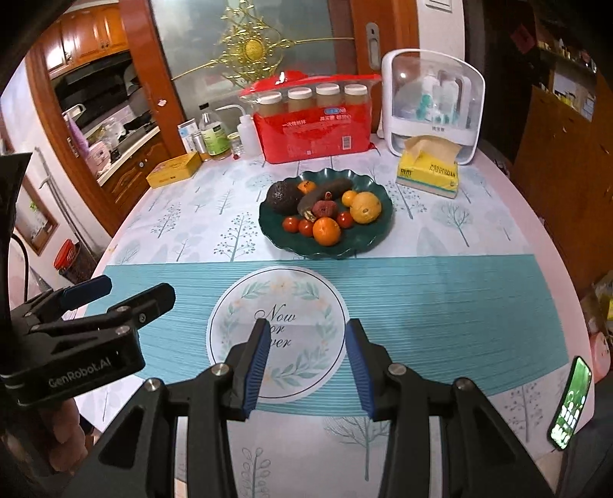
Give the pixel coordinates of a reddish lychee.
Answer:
(325,208)

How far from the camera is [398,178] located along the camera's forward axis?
0.449 metres

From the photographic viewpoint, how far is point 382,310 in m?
0.298

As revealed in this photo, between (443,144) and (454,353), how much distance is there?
0.389 m

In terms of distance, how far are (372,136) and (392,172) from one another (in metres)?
0.228

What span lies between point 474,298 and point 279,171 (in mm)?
501

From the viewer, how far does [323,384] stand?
251 millimetres

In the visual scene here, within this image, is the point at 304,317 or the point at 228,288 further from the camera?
the point at 228,288

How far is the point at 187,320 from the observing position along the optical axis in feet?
1.070

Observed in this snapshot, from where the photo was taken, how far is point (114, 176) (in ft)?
3.416

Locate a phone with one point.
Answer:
(571, 402)

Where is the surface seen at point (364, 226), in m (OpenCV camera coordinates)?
(0.096, -0.063, 0.382)

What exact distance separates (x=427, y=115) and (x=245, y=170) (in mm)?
493

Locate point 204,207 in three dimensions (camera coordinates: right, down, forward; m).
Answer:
(-0.244, -0.131, 0.503)

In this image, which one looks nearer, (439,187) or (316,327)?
(316,327)

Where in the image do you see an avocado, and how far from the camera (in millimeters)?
[282, 197], 396 millimeters

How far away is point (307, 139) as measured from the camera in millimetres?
514

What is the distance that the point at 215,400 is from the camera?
2.45 inches

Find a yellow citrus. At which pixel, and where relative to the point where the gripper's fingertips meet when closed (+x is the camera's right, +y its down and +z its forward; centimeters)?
[365, 207], offset (9.2, -12.7, 23.0)

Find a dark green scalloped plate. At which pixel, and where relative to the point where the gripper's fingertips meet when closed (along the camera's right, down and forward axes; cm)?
(367, 239), offset (9.1, -7.3, 21.9)

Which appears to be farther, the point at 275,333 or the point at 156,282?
the point at 156,282

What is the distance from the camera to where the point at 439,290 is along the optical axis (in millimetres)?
301
